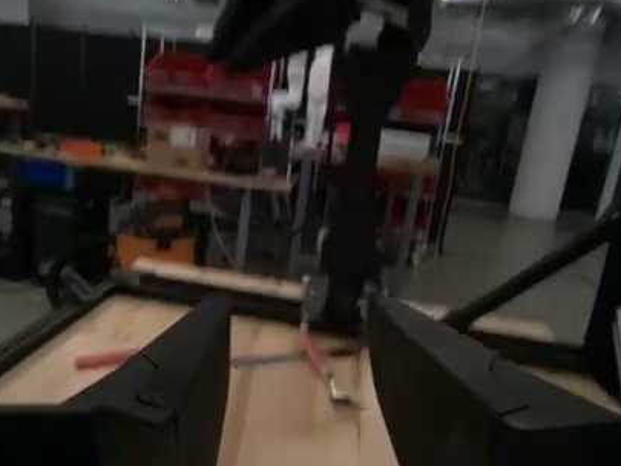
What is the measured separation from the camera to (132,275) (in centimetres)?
81.5

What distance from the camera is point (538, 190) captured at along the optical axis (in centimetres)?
524.7

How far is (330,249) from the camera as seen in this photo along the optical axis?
2.323ft

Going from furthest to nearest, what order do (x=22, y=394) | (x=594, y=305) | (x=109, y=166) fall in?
(x=109, y=166) → (x=594, y=305) → (x=22, y=394)

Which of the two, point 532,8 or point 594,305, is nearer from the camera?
point 594,305

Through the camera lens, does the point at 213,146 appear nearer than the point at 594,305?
No

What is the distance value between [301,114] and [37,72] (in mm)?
2714

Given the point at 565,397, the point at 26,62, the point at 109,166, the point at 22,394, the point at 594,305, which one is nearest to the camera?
the point at 565,397

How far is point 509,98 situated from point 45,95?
14.316ft

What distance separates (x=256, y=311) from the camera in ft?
2.51

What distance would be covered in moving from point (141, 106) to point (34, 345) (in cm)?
360.6

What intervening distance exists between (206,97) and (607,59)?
393.2 cm

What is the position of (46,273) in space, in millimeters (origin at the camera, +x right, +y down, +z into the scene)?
(-1540, 237, 2756)

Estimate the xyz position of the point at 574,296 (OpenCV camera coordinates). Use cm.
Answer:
(194.6, 47.4, 385.7)

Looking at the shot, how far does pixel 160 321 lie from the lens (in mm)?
702

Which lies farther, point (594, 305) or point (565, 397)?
point (594, 305)

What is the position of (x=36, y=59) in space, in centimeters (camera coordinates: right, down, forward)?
(-232.3, -147.4, 398.1)

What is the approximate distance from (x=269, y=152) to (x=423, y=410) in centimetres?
295.9

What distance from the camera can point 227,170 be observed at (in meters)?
2.90

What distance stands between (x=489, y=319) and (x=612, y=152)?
16.981 feet

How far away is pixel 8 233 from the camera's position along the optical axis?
277.8 centimetres

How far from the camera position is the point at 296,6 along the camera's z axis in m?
0.30

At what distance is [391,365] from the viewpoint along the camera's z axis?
0.09 metres
